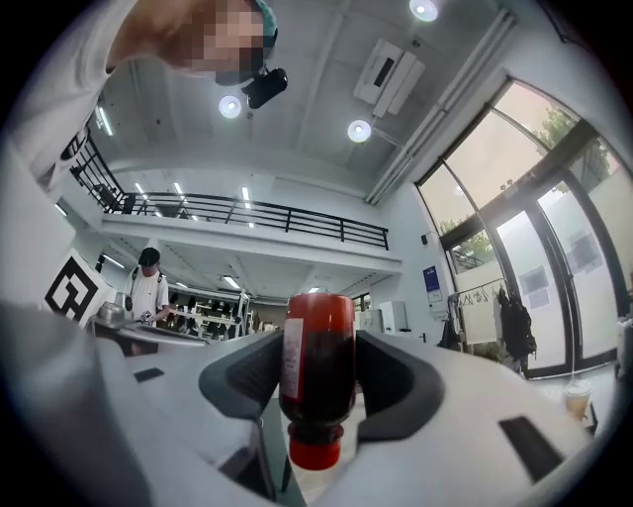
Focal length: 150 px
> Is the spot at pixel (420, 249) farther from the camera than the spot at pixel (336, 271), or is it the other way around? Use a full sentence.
Of the spot at pixel (420, 249) and the spot at pixel (336, 271), the one farther from the camera is the spot at pixel (336, 271).
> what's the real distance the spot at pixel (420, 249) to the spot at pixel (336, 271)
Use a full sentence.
The real-world distance between the spot at pixel (420, 249) and the spot at pixel (336, 271) is approximately 213 centimeters.
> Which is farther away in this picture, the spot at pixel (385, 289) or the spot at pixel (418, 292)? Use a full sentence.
Ranking the spot at pixel (385, 289) and the spot at pixel (418, 292) by depth, the farther comes out as the spot at pixel (385, 289).
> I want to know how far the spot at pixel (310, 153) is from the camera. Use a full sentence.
The spot at pixel (310, 153) has a depth from the camera of 404 centimeters.
